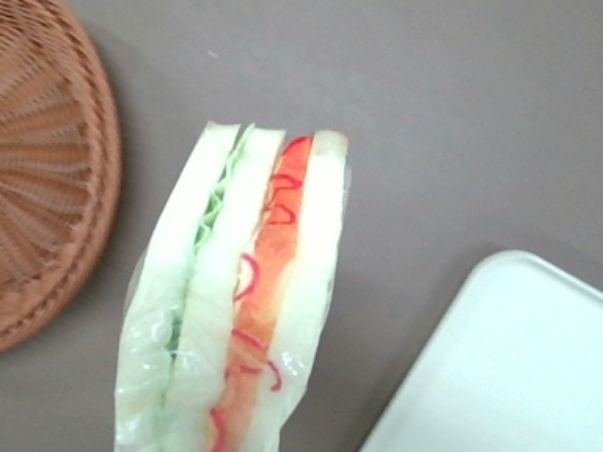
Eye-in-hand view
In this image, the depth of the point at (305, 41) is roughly 447 millimeters.
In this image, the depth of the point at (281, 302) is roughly 167 millimeters.
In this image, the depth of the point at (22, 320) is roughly 403 millimeters.
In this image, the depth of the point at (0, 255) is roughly 444 millimeters.
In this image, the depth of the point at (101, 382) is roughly 457 millimeters.
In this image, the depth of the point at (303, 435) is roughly 453 millimeters.
